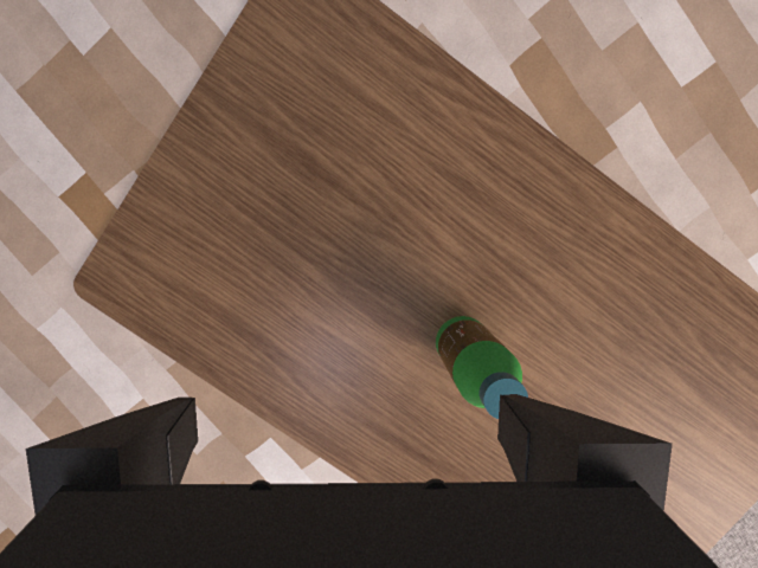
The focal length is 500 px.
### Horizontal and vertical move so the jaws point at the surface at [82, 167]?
left by 240 mm, then up by 87 mm

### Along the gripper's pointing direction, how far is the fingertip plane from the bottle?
205 mm

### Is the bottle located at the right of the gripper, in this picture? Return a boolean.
true

